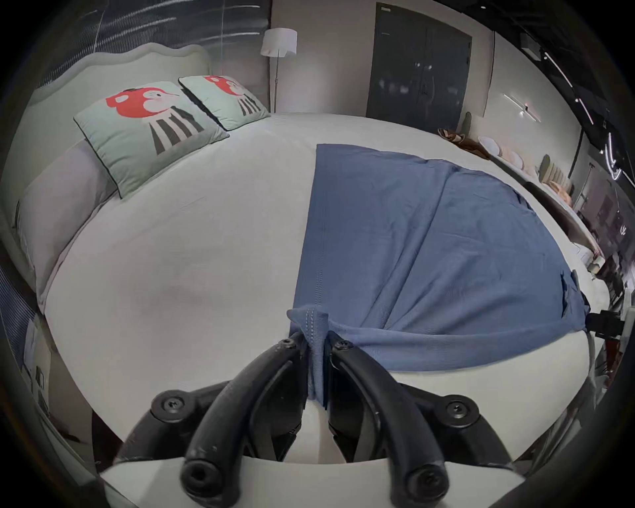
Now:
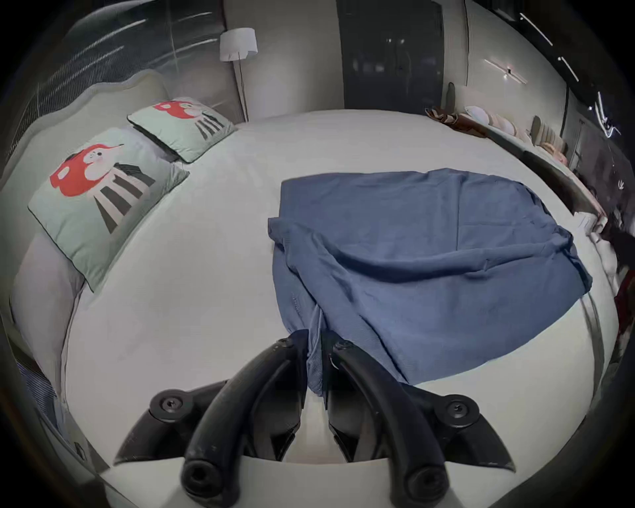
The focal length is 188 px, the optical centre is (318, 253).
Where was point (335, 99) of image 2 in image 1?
[358, 110]
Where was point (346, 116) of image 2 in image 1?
[367, 121]
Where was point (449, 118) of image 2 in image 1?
[457, 138]
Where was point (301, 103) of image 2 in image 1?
[327, 107]
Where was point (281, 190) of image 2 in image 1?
[317, 148]
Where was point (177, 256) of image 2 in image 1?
[227, 171]
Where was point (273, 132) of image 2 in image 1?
[305, 121]
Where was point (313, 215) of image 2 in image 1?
[341, 161]
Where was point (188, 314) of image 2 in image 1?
[237, 196]
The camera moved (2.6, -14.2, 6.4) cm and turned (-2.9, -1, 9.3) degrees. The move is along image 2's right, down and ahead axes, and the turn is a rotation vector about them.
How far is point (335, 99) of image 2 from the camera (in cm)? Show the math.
Match in image 1: (358, 110)
Lens distortion: too large to triangulate
Depth: about 193.1 cm
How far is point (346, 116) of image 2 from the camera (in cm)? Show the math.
Match in image 1: (367, 121)
Lens distortion: too large to triangulate
Depth: about 71.6 cm
